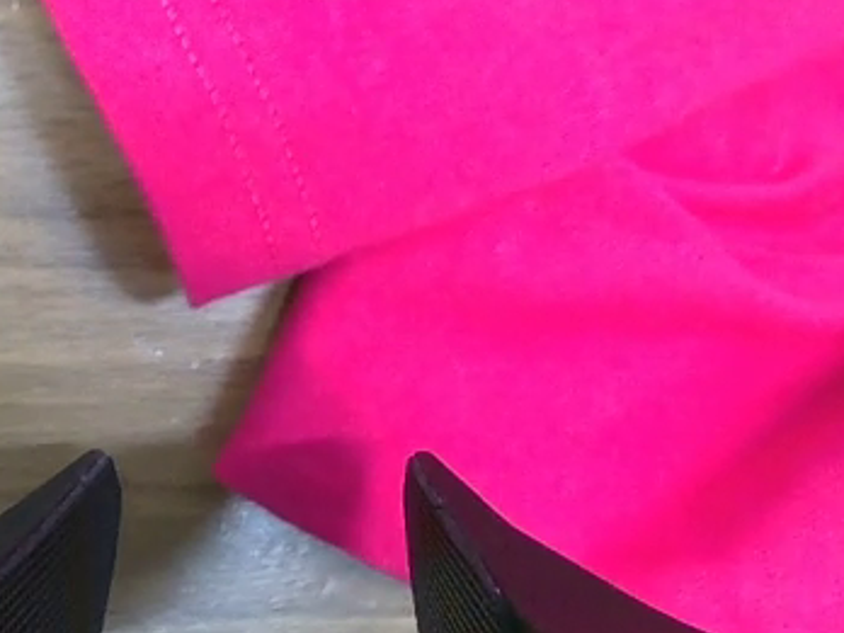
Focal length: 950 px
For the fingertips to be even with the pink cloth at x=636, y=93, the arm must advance 0.050 m.
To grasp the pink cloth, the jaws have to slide right.
